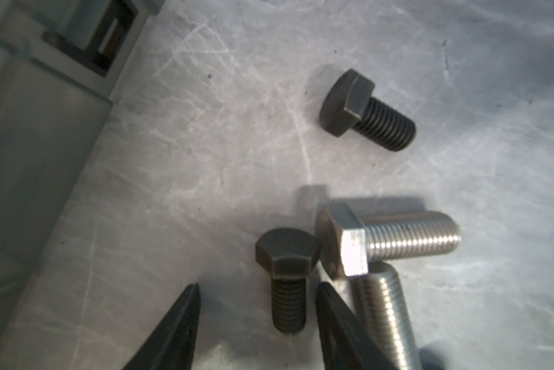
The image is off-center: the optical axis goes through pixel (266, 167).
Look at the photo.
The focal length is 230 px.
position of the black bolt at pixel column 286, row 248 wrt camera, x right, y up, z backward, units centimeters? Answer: (1.0, -2.7, -8.1)
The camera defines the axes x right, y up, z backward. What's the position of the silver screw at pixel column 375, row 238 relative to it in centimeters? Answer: (4.1, -2.4, -8.1)
